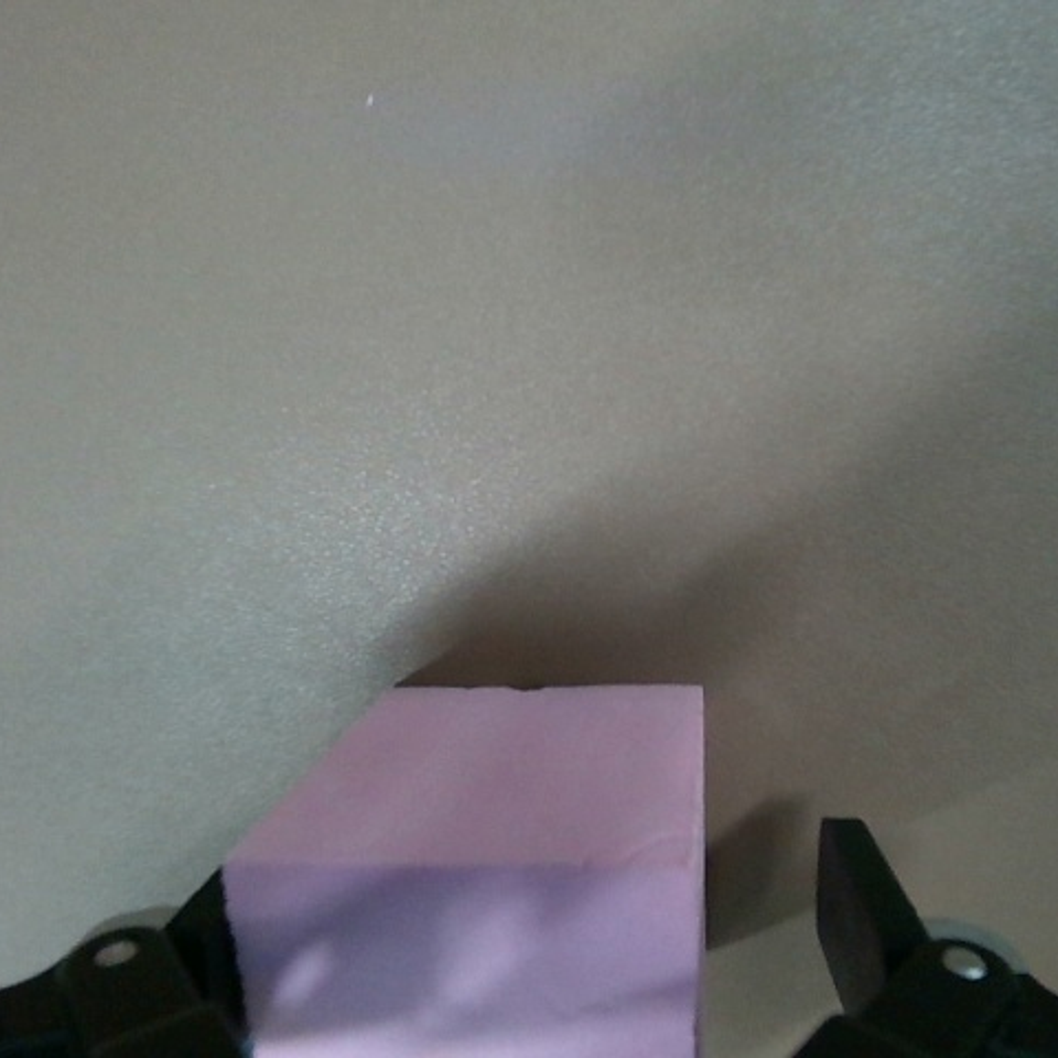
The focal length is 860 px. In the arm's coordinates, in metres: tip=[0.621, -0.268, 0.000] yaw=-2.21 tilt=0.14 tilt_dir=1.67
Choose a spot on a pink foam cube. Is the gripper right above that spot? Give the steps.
Pink foam cube: pixel (483, 884)
Going straight down, the gripper lands at: (574, 841)
Error right in the image ≈ -0.001 m
Error up in the image ≈ 0.029 m (measured in the arm's xy plane; from this camera angle, the point appears below the landing spot)
Image right, in the arm's axes = (cos(yaw), sin(yaw)) = (cos(-2.21), sin(-2.21)) = (-0.597, -0.803)
Image up, in the arm's axes = (-sin(yaw), cos(yaw)) = (0.803, -0.597)
Move = error right * image right + error up * image up = -0.001 * (-0.597, -0.803) + 0.029 * (0.803, -0.597) = (0.024, -0.017) m
Target = tip + move = (0.621, -0.268) + (0.024, -0.017) = (0.645, -0.285) m
Length of the move = sqrt(0.024^2 + (-0.017)^2) = 0.029 m
Lined up (within 0.02 m)? 0.029 >= 0.02, so no
